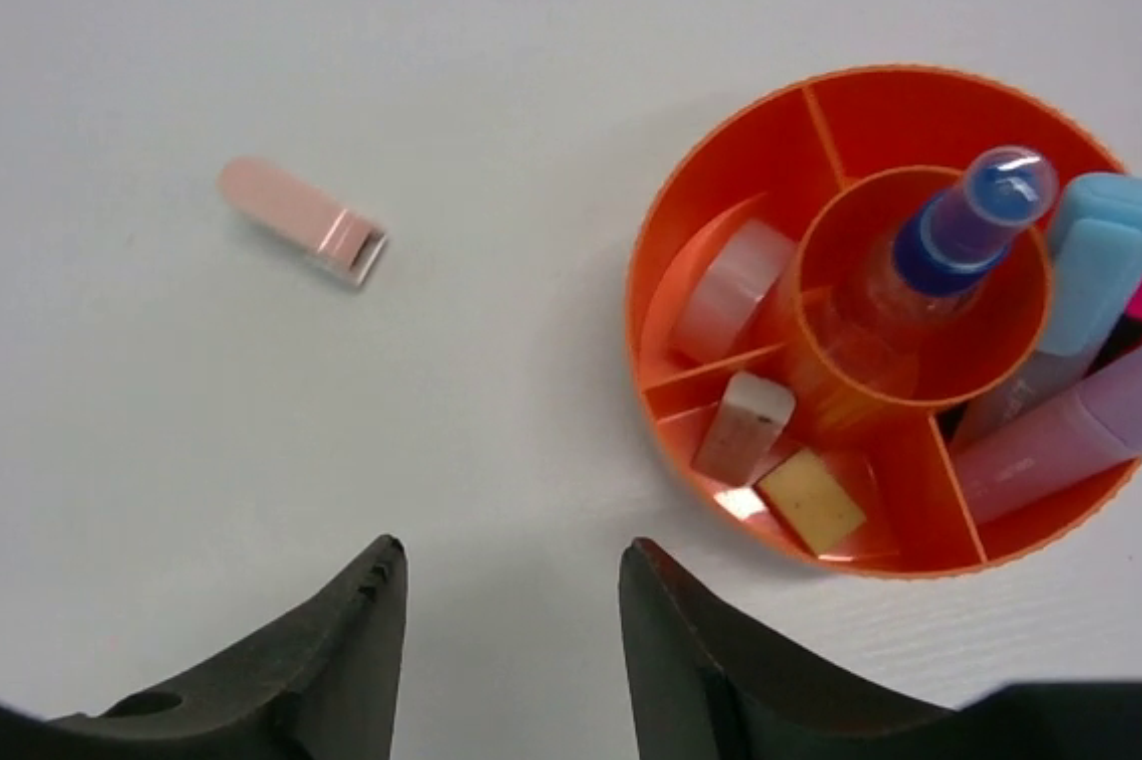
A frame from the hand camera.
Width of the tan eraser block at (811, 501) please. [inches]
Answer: 0.8 inches.
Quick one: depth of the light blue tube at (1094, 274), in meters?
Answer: 0.183 meters.
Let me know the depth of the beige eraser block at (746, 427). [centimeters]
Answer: 23.9 centimeters.
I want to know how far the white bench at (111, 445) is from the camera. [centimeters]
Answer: 35.1 centimeters.
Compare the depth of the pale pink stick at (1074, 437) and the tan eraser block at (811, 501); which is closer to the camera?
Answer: The pale pink stick.
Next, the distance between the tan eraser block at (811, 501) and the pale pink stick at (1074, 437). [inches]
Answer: 3.1 inches.
